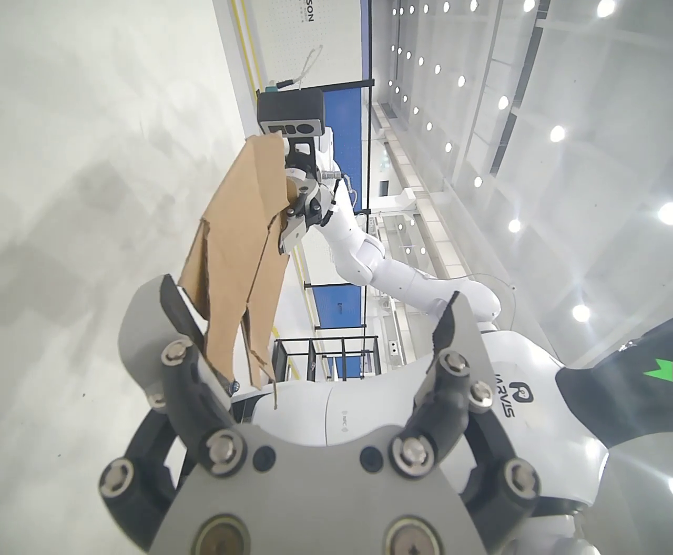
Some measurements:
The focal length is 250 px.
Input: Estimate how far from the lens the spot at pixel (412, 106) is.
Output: 6.13 m
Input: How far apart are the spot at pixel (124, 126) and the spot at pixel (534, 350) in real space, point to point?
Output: 0.67 m
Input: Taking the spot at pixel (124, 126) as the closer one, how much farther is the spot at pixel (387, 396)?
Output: 0.25 m
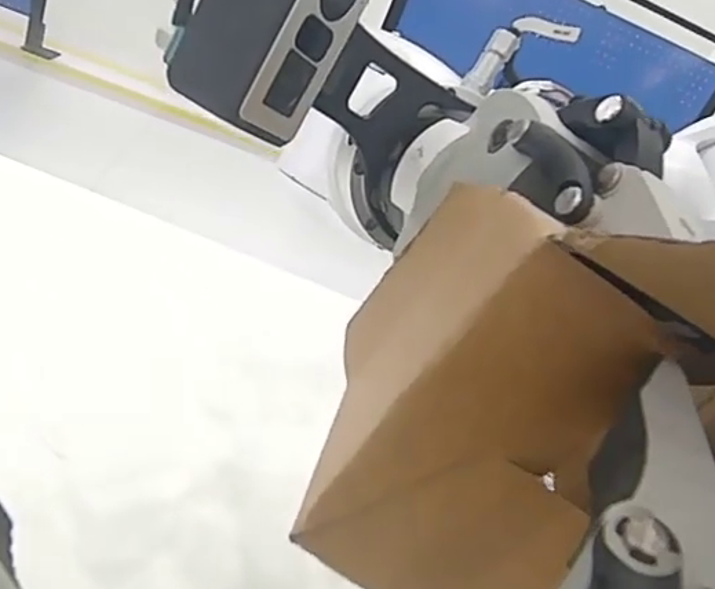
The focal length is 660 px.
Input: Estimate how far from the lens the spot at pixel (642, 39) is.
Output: 2.98 m
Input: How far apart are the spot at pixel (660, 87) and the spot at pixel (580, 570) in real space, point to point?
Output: 3.39 m
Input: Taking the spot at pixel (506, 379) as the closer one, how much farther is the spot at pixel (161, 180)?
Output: 2.18 m
